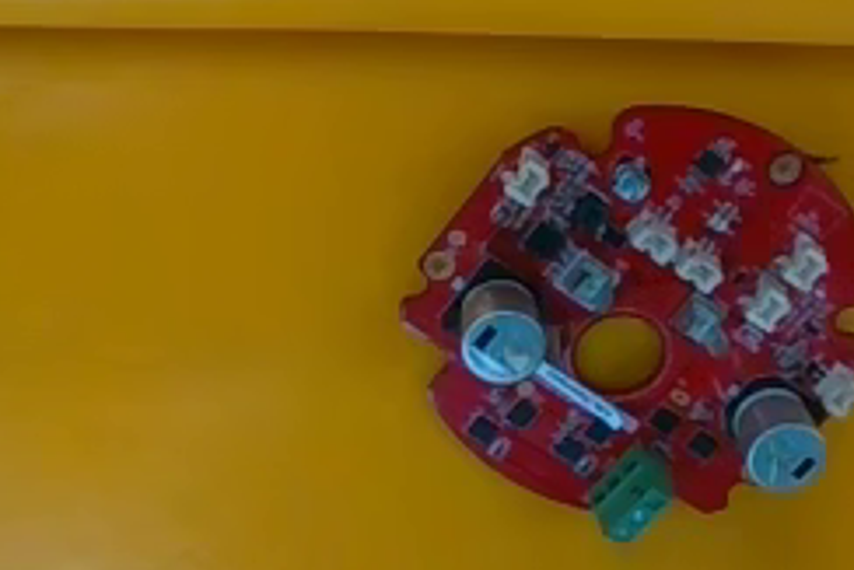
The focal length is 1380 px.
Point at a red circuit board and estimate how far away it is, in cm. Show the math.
Location: (764, 215)
Edge pixels: (469, 445), (817, 165)
Span in the image = sqrt((817 - 469)^2 + (445 - 165)^2) = 447 px
Actual span: about 9.1 cm
Depth = focal length * actual span / span in the image = 1380 * 9.1 / 447 = 28.1 cm
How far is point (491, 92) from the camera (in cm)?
26.8
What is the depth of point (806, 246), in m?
0.269
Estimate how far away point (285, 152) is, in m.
0.269
